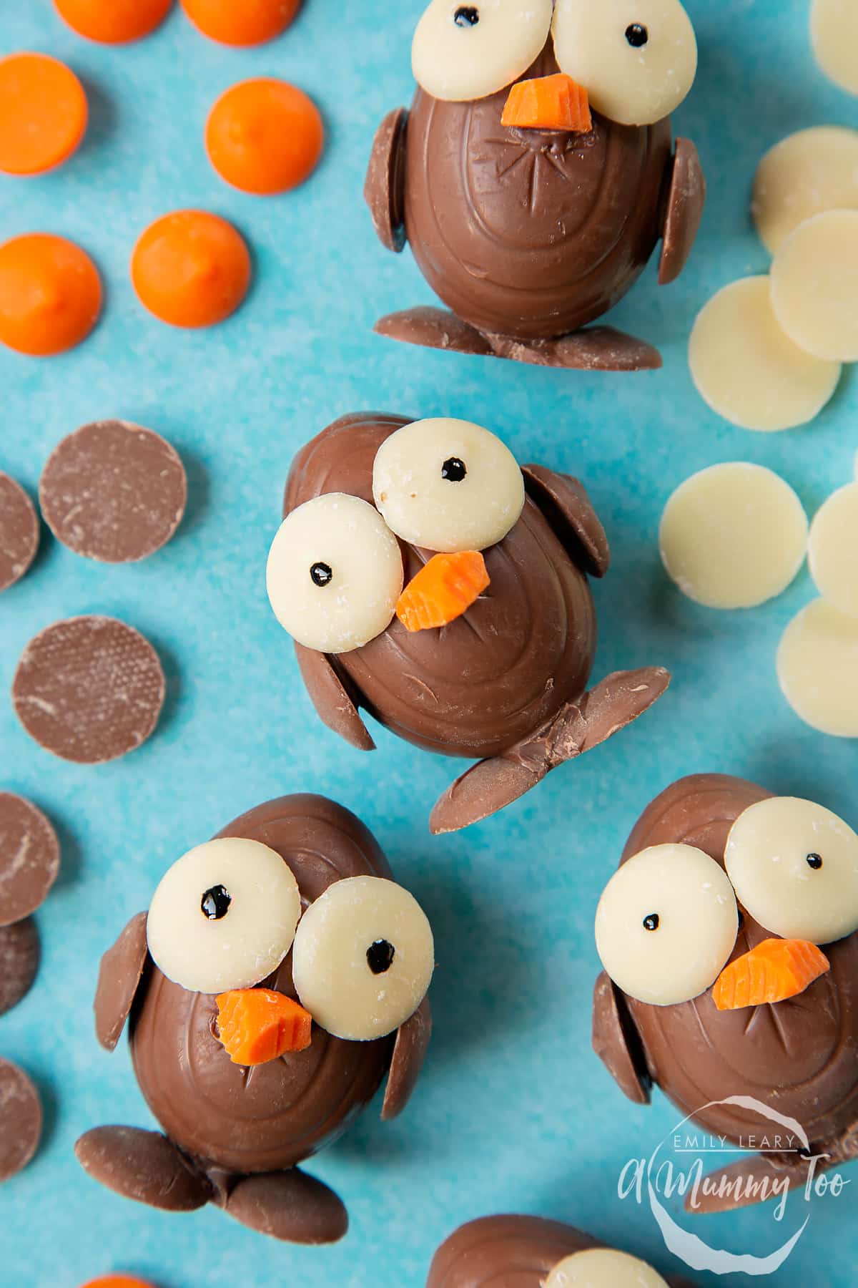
[request] Is the orange chocolate beak located at (769, 974) at less than 52 centimeters from the camera?
a. Yes
b. No
[reply] a
[request] Find the depth of the white chocolate button eye located at (363, 959).
a. 8 centimeters
b. 14 centimeters
c. 24 centimeters
d. 5 centimeters
[reply] c
[request] Estimate how far from the lens the round chocolate disc located at (89, 689) is.
a. 62 centimeters
b. 28 centimeters
[reply] b
[request] Order the chocolate chick body located at (238, 1101) and pixel (179, 76) by distance to the camera: which is closest?
a. pixel (179, 76)
b. the chocolate chick body located at (238, 1101)
[reply] b
